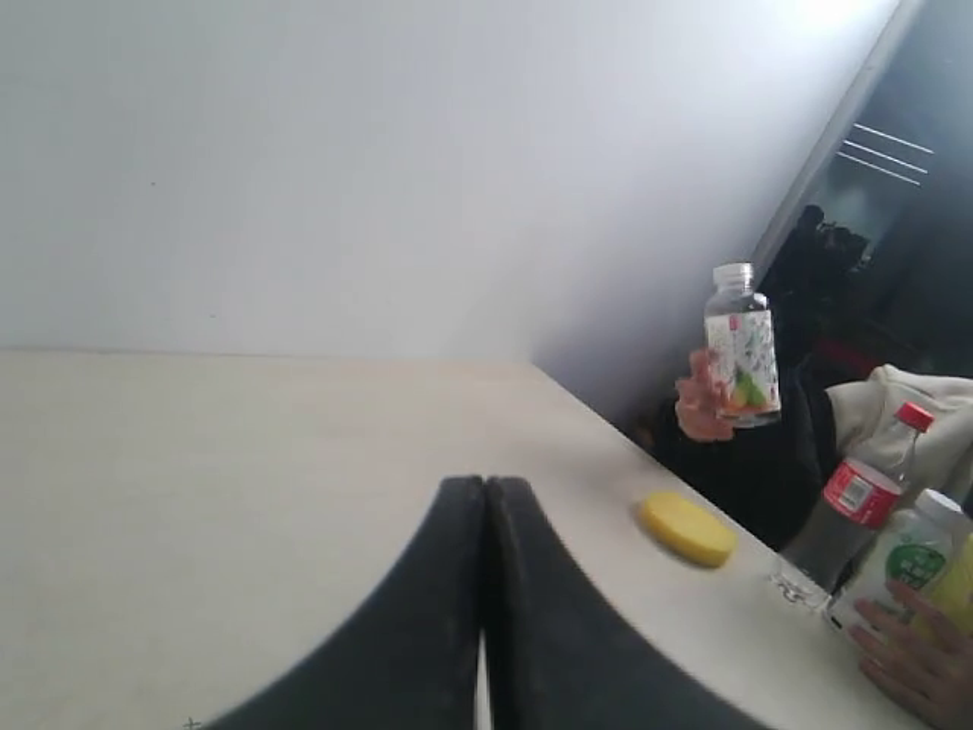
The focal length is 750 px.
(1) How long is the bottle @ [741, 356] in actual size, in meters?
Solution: around 0.168 m
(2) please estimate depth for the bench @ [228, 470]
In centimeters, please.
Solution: around 60.8 cm
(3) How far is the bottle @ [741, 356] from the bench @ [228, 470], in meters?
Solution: around 0.490 m
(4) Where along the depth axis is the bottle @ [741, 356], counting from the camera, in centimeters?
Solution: around 74.6 cm
